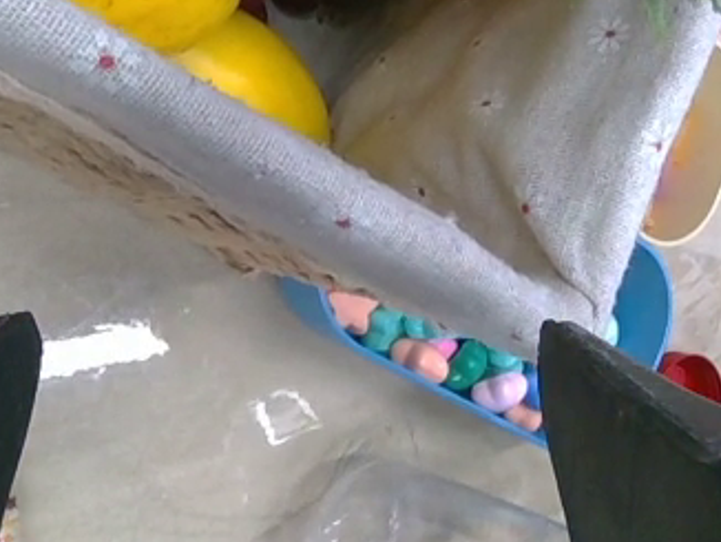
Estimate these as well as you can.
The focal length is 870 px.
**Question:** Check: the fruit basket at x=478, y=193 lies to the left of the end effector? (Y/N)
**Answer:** N

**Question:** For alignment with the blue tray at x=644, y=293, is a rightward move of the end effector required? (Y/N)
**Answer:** Y

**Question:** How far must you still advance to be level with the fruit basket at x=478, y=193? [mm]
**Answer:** Estimated 57mm.

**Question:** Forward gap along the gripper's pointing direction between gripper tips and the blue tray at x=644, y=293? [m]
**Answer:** The blue tray at x=644, y=293: 0.152m.

